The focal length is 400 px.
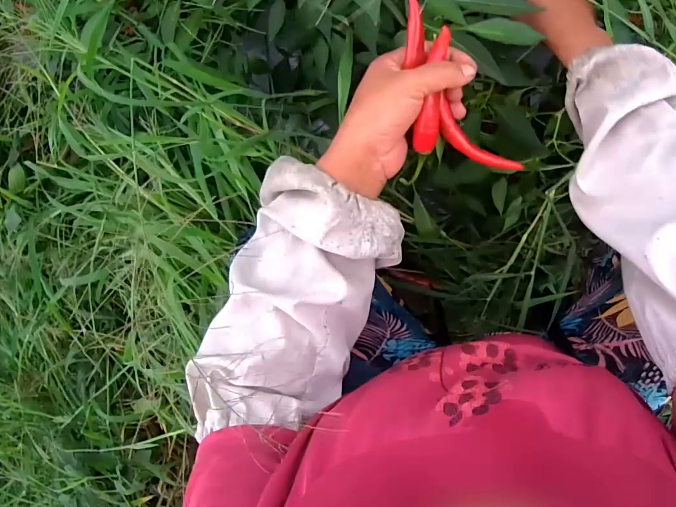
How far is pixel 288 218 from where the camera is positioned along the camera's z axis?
291 mm

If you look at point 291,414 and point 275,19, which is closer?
point 291,414

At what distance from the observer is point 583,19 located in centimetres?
26.8

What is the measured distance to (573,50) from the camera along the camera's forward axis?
27.9cm

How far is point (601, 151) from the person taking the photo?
250 mm

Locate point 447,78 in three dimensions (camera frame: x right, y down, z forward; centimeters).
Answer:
(7.8, -13.2, 27.0)

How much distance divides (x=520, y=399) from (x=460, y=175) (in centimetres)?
32.2

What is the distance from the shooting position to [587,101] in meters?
0.264

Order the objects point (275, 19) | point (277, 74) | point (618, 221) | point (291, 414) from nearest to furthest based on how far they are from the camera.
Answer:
1. point (618, 221)
2. point (291, 414)
3. point (275, 19)
4. point (277, 74)

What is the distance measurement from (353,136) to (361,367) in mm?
234

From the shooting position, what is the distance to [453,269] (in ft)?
2.023

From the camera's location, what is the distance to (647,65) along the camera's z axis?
8.55 inches

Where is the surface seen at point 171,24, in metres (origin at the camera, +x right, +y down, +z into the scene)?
(-0.222, -0.258, 0.392)

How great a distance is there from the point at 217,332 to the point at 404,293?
0.309 m

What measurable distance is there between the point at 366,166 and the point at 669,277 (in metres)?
0.225

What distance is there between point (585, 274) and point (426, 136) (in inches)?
13.16

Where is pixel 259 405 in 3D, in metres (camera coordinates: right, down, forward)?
(-0.066, 0.115, 0.286)

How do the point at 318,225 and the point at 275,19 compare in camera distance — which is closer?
the point at 318,225

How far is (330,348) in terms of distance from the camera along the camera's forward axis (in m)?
0.317

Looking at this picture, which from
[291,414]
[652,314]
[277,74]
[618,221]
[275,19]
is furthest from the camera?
[277,74]

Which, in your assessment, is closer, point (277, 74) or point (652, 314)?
point (652, 314)

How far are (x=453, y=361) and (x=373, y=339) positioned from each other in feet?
0.299

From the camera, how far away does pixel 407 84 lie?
0.264 metres
